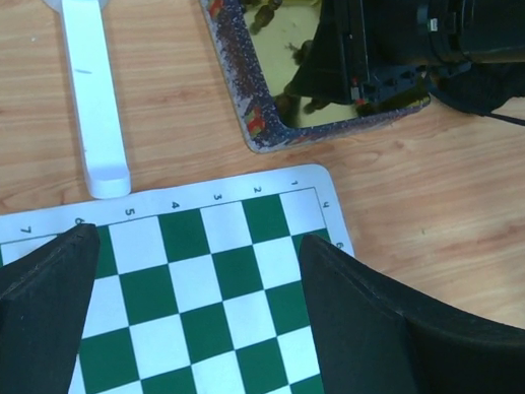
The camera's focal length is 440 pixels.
Query: How much more must the gripper move forward for its fingers to be level with the board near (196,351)? No need to be exact. Don't use digits.
Result: thirty millimetres
Query: How much lateral travel brings the tool tip in line with the board? No need to be exact. Don't use digits.
Result: left: two millimetres
